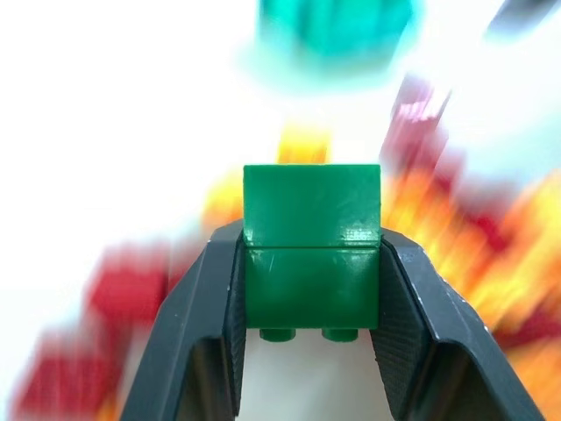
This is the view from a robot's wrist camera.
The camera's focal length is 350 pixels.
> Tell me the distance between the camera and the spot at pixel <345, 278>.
0.079 metres
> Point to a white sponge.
Can't see any white sponge
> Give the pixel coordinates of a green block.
<311, 254>
